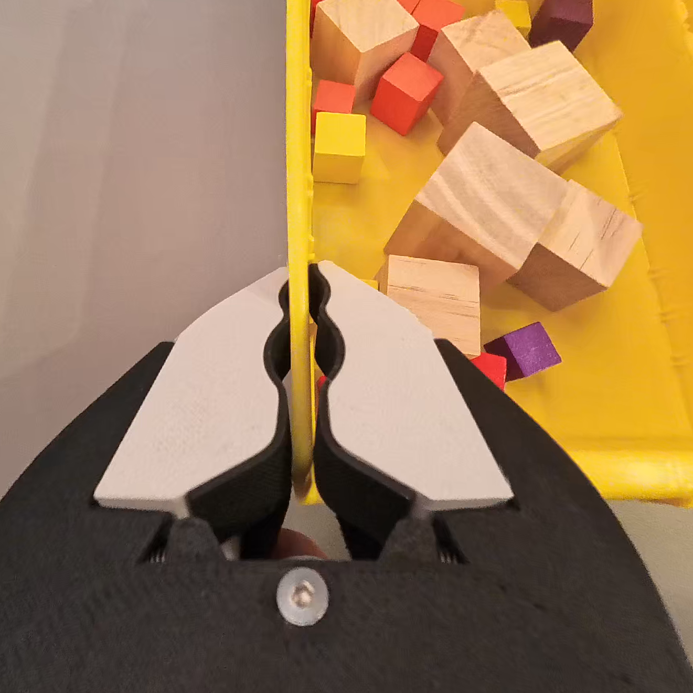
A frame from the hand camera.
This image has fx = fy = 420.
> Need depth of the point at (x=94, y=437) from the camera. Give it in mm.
about 70 mm
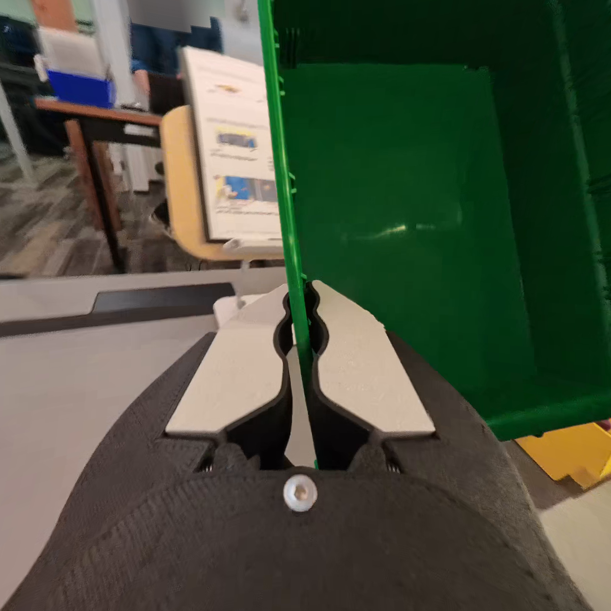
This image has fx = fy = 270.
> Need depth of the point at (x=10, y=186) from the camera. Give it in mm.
about 2922 mm
